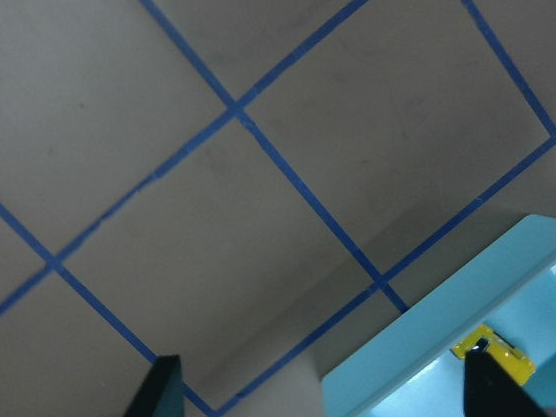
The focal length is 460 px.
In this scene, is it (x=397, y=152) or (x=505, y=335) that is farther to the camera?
(x=505, y=335)

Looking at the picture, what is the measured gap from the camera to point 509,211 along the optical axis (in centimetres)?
49.1

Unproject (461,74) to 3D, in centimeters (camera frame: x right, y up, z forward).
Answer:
(18.5, 13.5, 45.6)

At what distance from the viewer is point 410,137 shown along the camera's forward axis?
1.533ft

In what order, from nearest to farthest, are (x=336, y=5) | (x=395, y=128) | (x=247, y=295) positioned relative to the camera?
(x=336, y=5) < (x=395, y=128) < (x=247, y=295)

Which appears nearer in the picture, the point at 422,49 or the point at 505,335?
the point at 422,49

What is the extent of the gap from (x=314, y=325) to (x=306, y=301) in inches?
1.17

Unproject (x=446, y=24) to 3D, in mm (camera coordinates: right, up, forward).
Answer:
(166, 181, 444)

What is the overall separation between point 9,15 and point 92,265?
250mm

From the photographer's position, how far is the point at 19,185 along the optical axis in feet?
1.501

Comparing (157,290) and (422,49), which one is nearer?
(422,49)

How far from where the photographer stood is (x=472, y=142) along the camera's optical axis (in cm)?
47.2

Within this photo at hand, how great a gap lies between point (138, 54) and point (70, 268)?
22.7 centimetres

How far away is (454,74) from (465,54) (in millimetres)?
22

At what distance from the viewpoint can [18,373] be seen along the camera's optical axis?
1.646 ft

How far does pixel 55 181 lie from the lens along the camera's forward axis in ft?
1.505

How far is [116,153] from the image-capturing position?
456mm

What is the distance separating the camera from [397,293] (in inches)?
19.88

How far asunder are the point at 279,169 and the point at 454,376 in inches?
12.22

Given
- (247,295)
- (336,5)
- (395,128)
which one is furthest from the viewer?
(247,295)

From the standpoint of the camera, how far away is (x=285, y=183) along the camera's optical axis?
1.546 feet

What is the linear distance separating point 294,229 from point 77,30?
0.283 meters

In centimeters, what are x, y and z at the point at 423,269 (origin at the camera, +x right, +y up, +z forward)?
(15.8, -6.7, 50.0)
